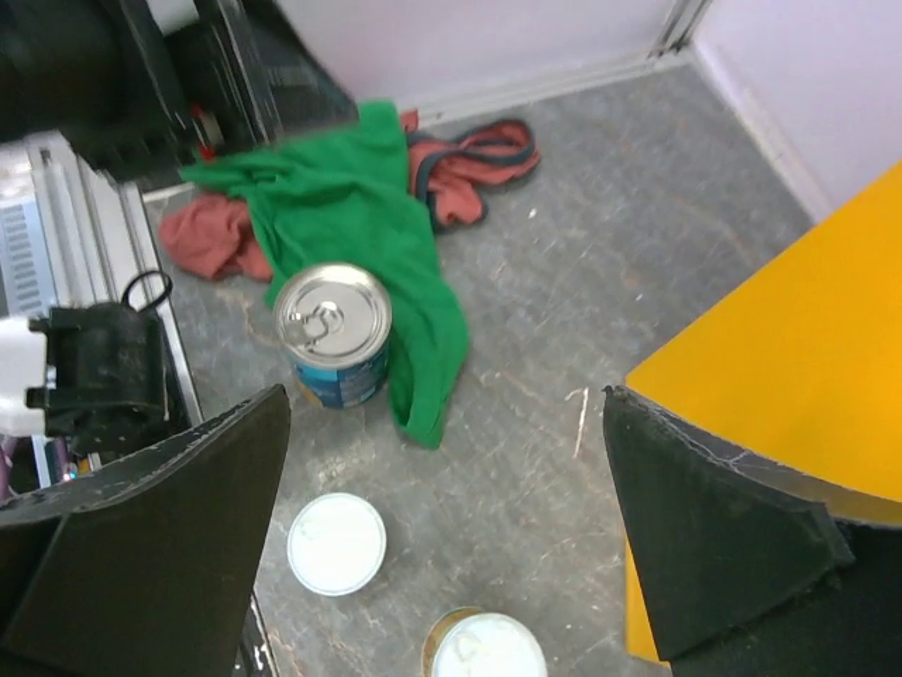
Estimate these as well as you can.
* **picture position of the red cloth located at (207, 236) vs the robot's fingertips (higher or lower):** Higher
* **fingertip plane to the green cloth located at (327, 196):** 0.341m
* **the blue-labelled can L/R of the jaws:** Left
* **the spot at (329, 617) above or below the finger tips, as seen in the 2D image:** Below
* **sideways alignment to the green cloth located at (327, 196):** 0.111m to the left
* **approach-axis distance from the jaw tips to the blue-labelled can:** 0.193m
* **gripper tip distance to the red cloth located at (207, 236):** 0.431m
